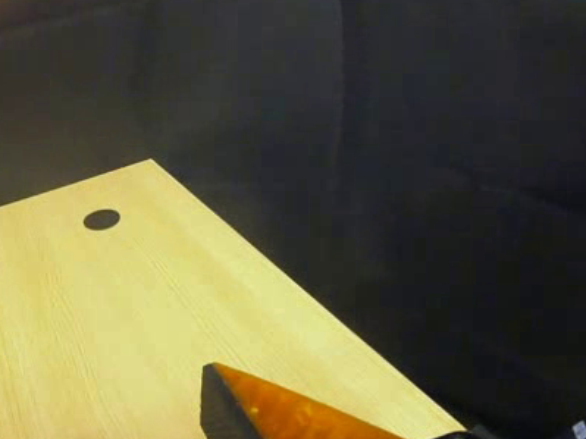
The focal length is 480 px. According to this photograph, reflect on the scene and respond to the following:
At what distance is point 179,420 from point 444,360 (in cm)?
61.5

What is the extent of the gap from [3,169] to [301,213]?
52.0 cm

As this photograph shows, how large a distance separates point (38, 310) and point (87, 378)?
0.407 ft

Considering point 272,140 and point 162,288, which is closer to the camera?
point 162,288

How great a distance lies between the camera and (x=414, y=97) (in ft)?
2.128

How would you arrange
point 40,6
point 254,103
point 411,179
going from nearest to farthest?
point 40,6 → point 411,179 → point 254,103

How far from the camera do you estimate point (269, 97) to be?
82.0 centimetres

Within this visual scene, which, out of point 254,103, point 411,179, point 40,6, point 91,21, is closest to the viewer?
point 40,6

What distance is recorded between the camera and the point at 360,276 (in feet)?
2.837

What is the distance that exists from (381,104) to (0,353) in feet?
2.017

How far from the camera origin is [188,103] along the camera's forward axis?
2.463 ft

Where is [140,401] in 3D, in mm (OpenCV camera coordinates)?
(-116, 182, 370)

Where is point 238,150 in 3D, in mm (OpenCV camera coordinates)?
(-99, -143, 861)

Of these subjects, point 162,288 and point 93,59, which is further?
point 93,59

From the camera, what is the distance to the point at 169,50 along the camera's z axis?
2.198ft

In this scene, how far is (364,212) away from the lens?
79.3 centimetres

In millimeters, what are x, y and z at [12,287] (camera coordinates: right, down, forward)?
(-319, 99, 476)

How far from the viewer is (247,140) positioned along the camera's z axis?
854 millimetres

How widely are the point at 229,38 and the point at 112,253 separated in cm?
44.1

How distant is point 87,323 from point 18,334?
0.076 metres

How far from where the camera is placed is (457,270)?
0.740 metres

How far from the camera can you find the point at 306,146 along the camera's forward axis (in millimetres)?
788

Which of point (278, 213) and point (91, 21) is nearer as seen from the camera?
point (91, 21)
